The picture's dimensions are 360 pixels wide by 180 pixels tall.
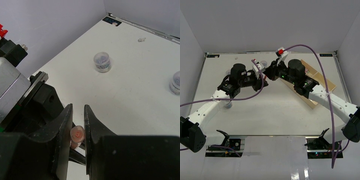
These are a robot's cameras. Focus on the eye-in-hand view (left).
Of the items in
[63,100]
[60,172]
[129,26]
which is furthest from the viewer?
[129,26]

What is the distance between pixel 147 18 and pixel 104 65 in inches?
11.97

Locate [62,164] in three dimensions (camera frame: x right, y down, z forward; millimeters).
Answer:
(-15, 40, 78)

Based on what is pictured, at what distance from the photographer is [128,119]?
42.9 cm

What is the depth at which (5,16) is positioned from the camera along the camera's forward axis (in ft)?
1.751

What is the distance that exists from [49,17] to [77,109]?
17.03 inches

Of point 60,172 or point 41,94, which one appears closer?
point 60,172

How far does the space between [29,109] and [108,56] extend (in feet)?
1.377

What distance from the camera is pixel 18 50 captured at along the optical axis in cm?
14.4

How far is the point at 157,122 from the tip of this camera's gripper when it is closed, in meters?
0.329

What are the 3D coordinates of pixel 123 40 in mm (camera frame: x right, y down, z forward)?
(133, -197, 588)

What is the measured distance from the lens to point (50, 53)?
29.43 inches

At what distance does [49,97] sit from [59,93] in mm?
409

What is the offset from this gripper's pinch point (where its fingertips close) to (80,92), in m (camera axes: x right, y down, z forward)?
(-0.021, -0.010, 0.373)

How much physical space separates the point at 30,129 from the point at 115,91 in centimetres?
37.1

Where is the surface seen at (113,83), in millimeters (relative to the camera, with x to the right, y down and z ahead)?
(80, -21, 502)

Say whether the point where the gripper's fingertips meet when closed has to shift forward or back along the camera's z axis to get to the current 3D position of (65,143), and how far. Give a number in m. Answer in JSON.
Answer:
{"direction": "back", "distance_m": 0.059}

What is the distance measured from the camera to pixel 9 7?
0.527m

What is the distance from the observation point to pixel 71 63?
23.84 inches

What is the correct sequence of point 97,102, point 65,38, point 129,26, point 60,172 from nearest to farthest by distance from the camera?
point 60,172, point 97,102, point 129,26, point 65,38

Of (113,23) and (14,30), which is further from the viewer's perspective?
(113,23)

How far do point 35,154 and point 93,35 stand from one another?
0.659 metres

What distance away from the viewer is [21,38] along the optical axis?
61.6cm

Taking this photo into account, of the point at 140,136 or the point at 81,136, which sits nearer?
the point at 140,136

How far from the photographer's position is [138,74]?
493mm

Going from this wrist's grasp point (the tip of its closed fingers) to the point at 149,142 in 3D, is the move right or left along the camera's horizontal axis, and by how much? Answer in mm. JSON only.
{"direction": "right", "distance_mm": 25}

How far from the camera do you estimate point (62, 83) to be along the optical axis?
0.567 meters
